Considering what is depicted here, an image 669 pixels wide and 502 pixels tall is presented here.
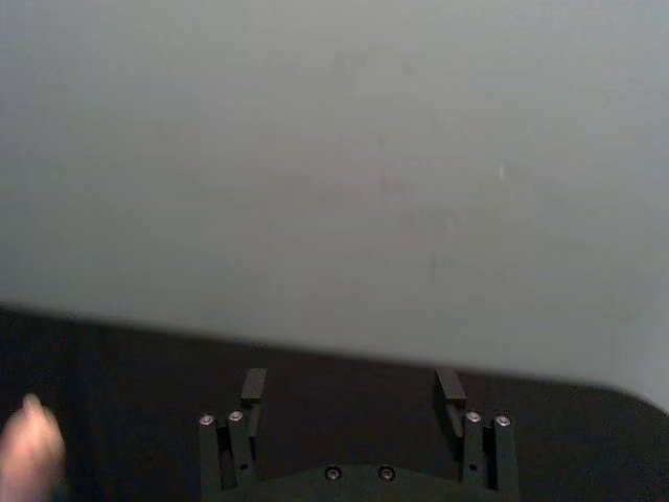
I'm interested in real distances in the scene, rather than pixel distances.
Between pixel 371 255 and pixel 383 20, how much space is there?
0.668ft

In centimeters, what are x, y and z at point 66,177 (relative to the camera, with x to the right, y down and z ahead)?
(-27.4, -7.6, 42.0)

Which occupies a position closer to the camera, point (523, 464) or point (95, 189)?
point (523, 464)

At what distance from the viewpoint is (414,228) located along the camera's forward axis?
38.7cm

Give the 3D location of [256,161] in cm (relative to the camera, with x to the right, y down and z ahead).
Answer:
(-7.1, -8.4, 38.5)

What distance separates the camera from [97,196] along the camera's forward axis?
0.423 meters

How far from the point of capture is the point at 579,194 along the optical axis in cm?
35.3

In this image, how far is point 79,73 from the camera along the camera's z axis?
378 millimetres

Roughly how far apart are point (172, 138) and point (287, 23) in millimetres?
149

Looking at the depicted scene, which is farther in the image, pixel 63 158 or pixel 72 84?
pixel 63 158

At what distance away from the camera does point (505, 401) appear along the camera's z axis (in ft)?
1.233

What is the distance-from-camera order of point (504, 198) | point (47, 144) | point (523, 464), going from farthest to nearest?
point (47, 144) → point (504, 198) → point (523, 464)

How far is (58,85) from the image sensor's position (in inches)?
15.17

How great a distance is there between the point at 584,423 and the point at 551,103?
275mm

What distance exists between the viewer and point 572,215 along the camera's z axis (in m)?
0.361

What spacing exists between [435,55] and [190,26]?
0.208 metres

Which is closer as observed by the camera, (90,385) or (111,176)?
(90,385)

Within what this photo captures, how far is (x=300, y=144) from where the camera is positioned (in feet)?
1.225

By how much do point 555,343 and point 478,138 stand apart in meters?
0.221

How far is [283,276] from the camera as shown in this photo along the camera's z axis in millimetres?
426

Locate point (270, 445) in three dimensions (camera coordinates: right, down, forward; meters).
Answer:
(-0.048, 0.150, 0.318)

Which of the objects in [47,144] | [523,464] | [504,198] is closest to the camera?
[523,464]

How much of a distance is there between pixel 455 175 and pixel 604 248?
151 millimetres
